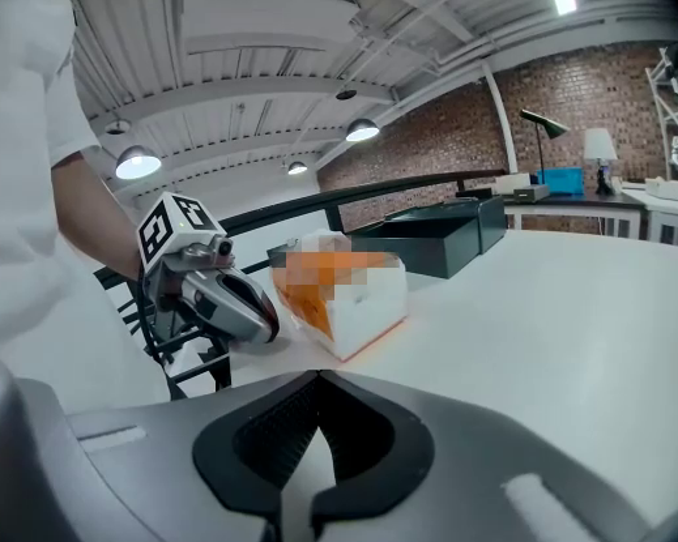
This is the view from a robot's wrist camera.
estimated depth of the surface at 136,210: 301 cm
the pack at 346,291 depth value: 15 cm
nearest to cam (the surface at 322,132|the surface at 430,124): the surface at 430,124
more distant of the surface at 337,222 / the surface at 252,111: the surface at 252,111
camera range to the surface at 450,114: 263 cm
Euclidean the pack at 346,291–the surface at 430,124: 418 cm
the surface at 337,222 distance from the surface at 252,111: 305 cm
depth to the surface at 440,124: 283 cm
